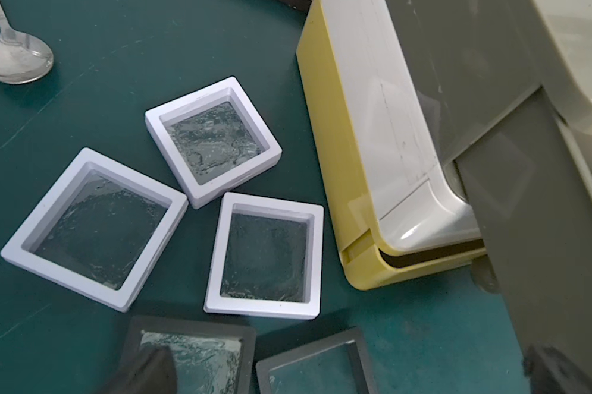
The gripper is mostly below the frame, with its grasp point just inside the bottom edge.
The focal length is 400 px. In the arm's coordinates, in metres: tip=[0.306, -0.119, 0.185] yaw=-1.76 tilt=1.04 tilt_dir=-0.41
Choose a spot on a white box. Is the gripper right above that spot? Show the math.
White box: at (88, 165)
Spot straight below the gripper: (255, 386)
Gap right in the image ≈ -0.114 m
Gap up in the image ≈ 0.110 m
Image right, in the arm's axes = (cos(yaw), sin(yaw)) = (cos(-1.76), sin(-1.76)) = (-0.188, -0.982)
Image up, in the arm's axes = (-sin(yaw), cos(yaw)) = (0.982, -0.188)
Move = gap right × image right + gap up × image up = -0.114 × (-0.188, -0.982) + 0.110 × (0.982, -0.188) = (0.129, 0.091) m
Goal = tip + move = (0.306, -0.119) + (0.129, 0.091) = (0.435, -0.028) m
Distance to move = √(0.129² + 0.091²) = 0.158 m
Lined up (within 0.02 m)? 0.158 ≥ 0.02, so no
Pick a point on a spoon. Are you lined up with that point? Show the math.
Spoon: at (21, 59)
Spot straight below the gripper: (255, 386)
Gap right in the image ≈ -0.170 m
Gap up in the image ≈ 0.171 m
Image right, in the arm's axes = (cos(yaw), sin(yaw)) = (cos(-1.76), sin(-1.76)) = (-0.188, -0.982)
Image up, in the arm's axes = (-sin(yaw), cos(yaw)) = (0.982, -0.188)
Move = gap right × image right + gap up × image up = -0.170 × (-0.188, -0.982) + 0.171 × (0.982, -0.188) = (0.200, 0.135) m
Goal = tip + move = (0.306, -0.119) + (0.200, 0.135) = (0.506, 0.016) m
Distance to move = √(0.200² + 0.135²) = 0.241 m
Lined up (within 0.02 m)? 0.241 ≥ 0.02, so no
